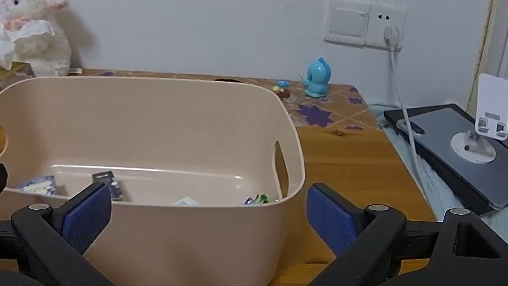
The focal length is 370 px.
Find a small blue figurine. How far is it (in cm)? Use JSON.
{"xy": [319, 72], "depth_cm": 64.2}
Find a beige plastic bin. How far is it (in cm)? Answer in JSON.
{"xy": [173, 140], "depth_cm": 41.6}
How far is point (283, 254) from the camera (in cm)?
32.5
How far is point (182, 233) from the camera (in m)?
0.222
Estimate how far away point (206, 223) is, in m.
0.218
